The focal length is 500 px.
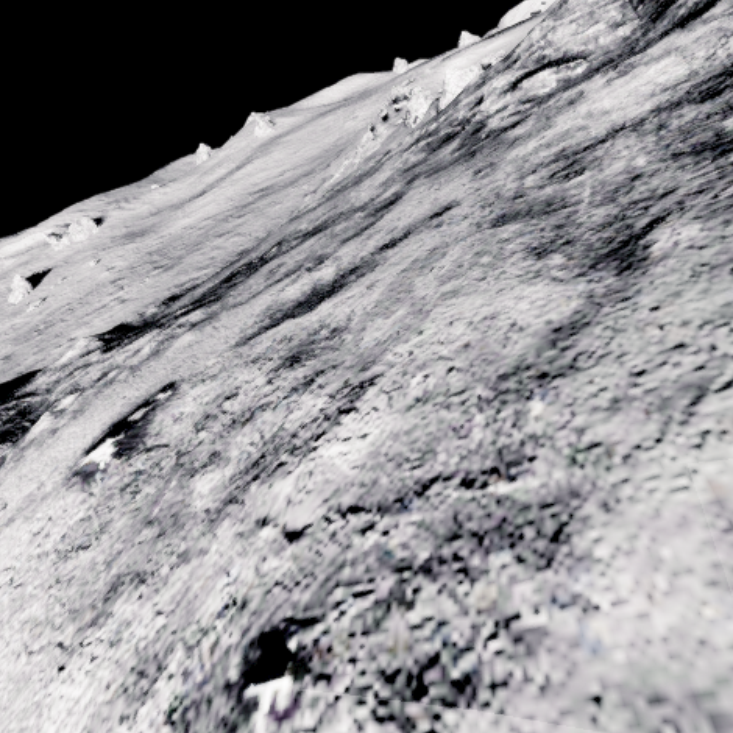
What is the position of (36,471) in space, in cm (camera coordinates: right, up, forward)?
(-261, -82, 405)

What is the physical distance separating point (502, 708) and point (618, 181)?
2371 millimetres

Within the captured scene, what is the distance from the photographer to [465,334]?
2072mm

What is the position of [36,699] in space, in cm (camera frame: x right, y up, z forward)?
(-134, -134, 213)

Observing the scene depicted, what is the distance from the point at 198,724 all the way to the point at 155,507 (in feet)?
4.21

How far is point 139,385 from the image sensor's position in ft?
14.2

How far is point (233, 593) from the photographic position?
71.8 inches

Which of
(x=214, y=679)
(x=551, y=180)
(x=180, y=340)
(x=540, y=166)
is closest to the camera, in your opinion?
(x=214, y=679)

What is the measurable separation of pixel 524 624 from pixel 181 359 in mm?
3707

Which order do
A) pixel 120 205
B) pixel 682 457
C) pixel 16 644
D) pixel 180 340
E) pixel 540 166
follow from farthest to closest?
pixel 120 205 > pixel 180 340 > pixel 540 166 > pixel 16 644 > pixel 682 457

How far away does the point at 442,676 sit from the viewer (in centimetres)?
120

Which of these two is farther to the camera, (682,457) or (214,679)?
(214,679)

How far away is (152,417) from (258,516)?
5.72ft

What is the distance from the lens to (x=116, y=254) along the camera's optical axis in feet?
180

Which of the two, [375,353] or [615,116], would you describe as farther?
[615,116]

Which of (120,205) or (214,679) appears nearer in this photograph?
(214,679)

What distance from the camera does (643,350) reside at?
147 cm

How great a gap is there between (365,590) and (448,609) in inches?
11.2

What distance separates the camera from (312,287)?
407 cm

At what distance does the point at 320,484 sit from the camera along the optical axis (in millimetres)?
1928

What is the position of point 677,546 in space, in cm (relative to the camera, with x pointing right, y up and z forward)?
(66, -38, 108)

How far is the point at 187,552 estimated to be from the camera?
7.13 feet

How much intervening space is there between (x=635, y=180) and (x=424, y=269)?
45.2 inches
